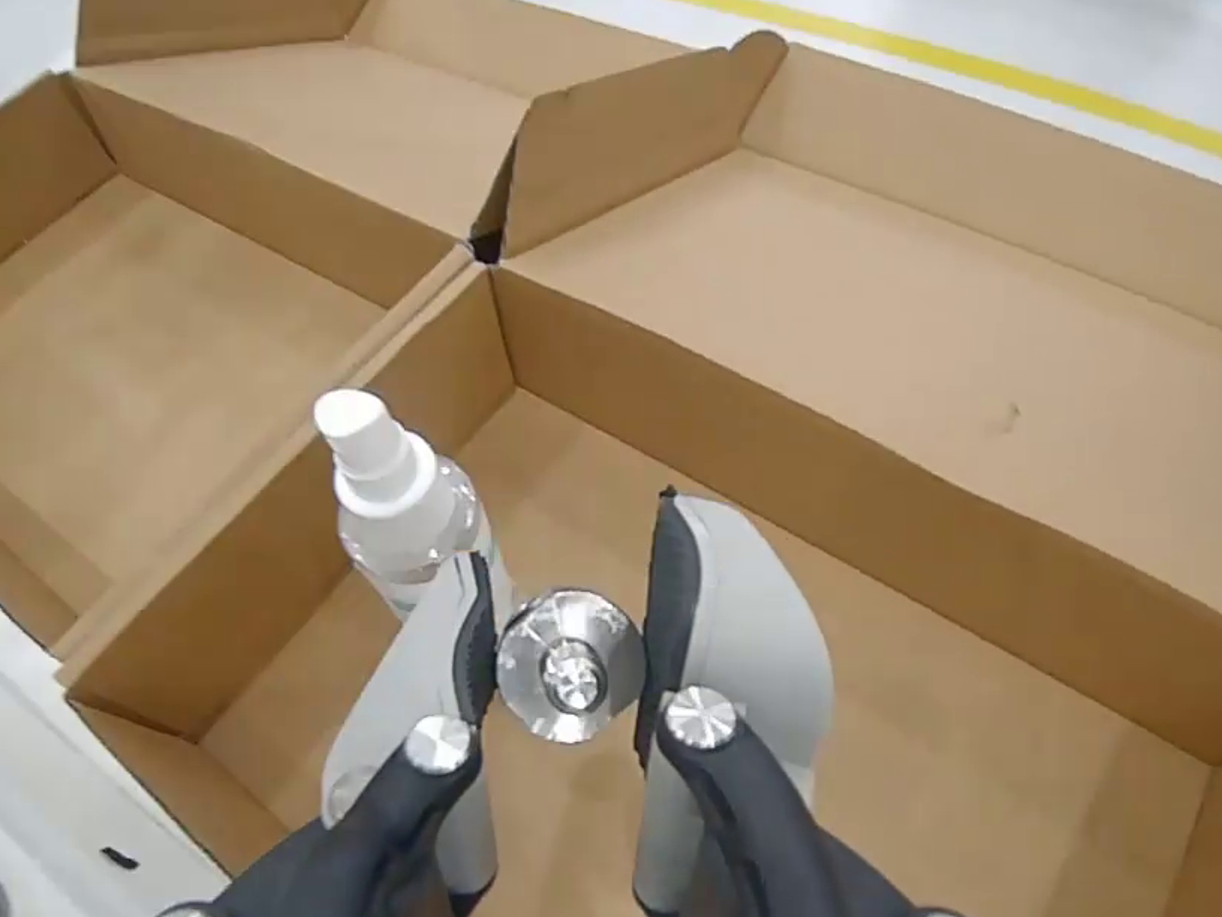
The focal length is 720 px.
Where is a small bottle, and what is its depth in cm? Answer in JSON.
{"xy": [411, 505], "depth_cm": 17.5}
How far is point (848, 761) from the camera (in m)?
0.245
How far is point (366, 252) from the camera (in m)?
0.336
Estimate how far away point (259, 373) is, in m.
0.352
